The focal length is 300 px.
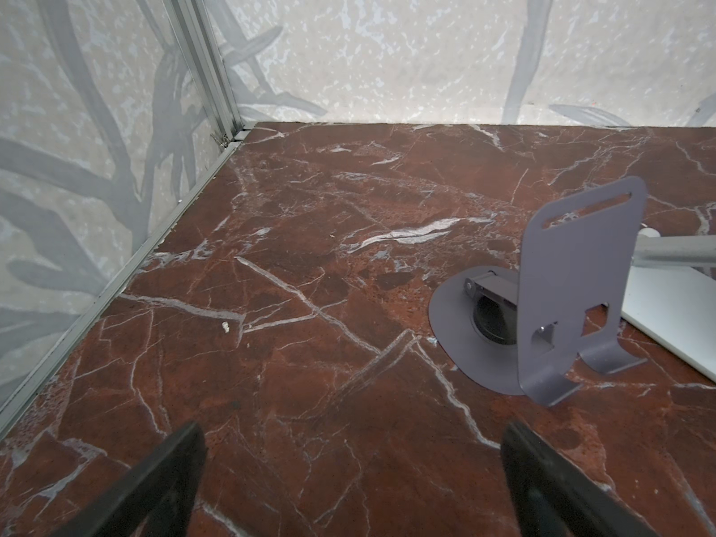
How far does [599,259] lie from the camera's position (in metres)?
0.13

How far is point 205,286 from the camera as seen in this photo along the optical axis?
22.9 cm

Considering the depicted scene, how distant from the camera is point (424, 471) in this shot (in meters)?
0.15

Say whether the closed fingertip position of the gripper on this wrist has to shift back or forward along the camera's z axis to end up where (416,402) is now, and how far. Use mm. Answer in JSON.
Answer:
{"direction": "forward", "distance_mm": 72}

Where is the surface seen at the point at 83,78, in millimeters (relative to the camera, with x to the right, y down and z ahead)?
(-248, -159, 266)

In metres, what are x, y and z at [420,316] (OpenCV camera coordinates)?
(0.041, 0.030, 0.201)

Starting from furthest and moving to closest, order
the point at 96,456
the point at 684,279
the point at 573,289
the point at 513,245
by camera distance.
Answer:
the point at 513,245 > the point at 684,279 > the point at 96,456 > the point at 573,289

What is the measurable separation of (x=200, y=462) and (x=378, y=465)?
0.09 meters

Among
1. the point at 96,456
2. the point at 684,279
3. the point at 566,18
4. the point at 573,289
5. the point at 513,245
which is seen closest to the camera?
the point at 573,289

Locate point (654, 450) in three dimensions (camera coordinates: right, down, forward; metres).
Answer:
(0.142, 0.082, 0.147)

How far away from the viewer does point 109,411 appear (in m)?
0.17

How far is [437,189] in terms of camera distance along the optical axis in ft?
0.94

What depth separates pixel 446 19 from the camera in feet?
1.10

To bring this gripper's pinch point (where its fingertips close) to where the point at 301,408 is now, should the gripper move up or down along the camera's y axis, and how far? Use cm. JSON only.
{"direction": "down", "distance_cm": 2.3}

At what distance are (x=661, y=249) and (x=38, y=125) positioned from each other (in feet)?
1.48

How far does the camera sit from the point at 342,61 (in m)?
0.38

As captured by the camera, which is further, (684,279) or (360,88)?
(360,88)

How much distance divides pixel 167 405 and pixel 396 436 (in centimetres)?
13.2

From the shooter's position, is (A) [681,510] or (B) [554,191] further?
(B) [554,191]

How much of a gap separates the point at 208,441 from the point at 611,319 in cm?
21.2

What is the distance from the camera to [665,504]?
0.13 metres

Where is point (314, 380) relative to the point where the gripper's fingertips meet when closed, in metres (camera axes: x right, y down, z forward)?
(-0.023, 0.011, 0.084)

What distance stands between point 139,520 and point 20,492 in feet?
0.52

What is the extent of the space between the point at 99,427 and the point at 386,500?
0.534 ft

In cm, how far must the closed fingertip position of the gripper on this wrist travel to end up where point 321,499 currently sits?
7.1

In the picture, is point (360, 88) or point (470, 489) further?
point (360, 88)

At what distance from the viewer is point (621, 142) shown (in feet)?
1.04
